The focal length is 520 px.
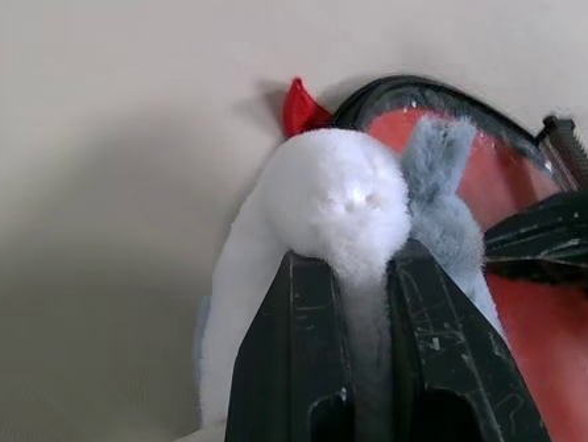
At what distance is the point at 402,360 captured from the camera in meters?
0.068

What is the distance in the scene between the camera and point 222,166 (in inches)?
6.82

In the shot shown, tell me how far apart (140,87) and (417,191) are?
0.111 metres

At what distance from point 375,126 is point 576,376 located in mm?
128

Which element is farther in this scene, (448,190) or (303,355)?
(448,190)

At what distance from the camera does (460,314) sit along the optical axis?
0.070 m

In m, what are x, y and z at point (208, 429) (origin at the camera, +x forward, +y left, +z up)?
(0.082, 0.013, -0.032)

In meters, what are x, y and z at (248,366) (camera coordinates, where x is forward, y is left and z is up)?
(0.067, 0.006, -0.018)

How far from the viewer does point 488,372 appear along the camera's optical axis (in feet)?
0.207

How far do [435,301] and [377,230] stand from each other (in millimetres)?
15

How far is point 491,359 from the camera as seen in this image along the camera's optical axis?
0.065m

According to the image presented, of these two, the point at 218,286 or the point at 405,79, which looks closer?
the point at 218,286

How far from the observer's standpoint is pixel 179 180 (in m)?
0.163

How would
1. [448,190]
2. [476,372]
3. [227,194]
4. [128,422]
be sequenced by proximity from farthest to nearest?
[227,194] > [128,422] > [448,190] > [476,372]

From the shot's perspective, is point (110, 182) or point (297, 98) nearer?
point (110, 182)

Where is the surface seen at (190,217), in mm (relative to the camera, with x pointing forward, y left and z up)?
(159, 32, 1)

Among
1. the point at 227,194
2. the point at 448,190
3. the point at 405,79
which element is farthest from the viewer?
the point at 405,79

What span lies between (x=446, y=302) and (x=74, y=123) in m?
0.123

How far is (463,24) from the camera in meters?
0.300

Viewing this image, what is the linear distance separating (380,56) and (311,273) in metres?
0.190

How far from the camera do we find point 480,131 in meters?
0.239

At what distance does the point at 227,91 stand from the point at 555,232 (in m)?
0.127

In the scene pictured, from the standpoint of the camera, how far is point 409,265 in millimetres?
79
